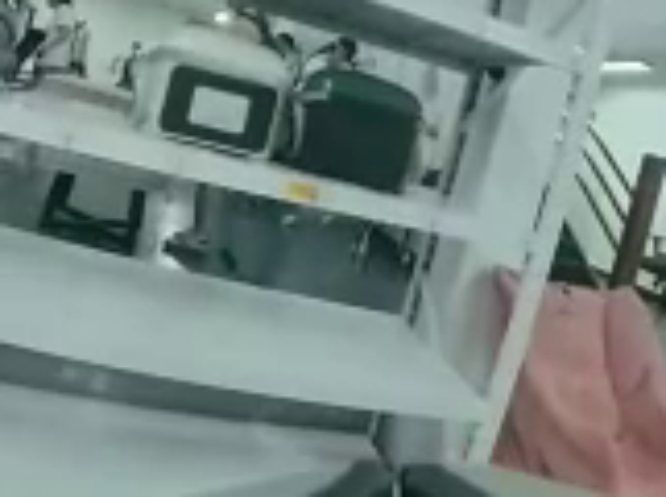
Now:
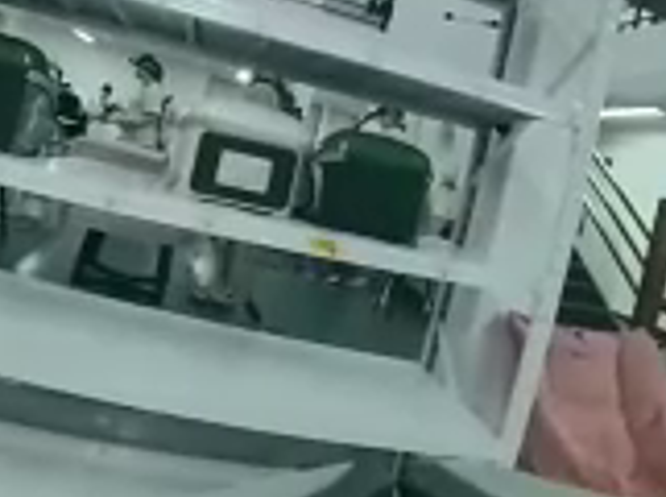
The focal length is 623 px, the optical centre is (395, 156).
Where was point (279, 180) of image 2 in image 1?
[257, 120]
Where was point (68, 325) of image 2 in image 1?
[34, 274]
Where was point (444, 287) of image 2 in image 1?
[428, 238]
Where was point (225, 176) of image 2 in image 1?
[198, 114]
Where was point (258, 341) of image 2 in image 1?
[235, 292]
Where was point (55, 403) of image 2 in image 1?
[20, 355]
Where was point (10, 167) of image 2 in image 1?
out of view
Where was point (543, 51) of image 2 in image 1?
out of view
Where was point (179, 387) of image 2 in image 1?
[148, 342]
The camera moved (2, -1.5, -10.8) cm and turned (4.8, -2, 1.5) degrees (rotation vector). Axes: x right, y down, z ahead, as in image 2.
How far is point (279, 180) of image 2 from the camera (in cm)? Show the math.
Match in image 1: (257, 120)
Lens distortion: small
With the camera's turn undone = (257, 120) rotated by (-4.8, 2, -1.5) degrees = (280, 176)
Disparity in y = 176 - 180 = -4 px, too small to triangulate
Depth ≈ 143.1 cm
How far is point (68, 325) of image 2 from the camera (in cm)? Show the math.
Match in image 1: (34, 274)
Lens distortion: too large to triangulate
Depth ≈ 143.7 cm
